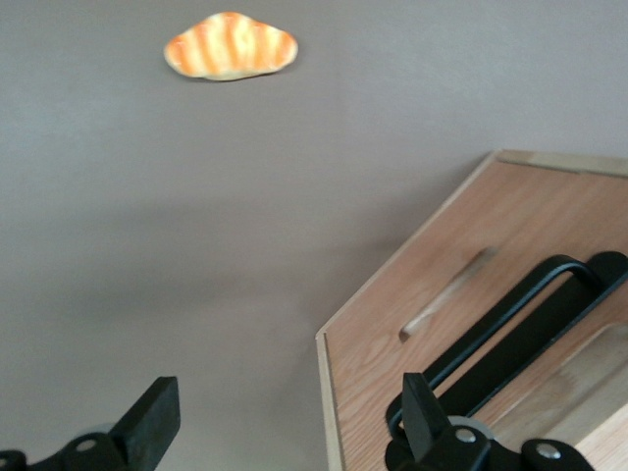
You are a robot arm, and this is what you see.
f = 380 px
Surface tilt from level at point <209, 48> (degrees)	7
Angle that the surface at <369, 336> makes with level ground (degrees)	90
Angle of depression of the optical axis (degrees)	74
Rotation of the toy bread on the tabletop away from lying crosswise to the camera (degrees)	1
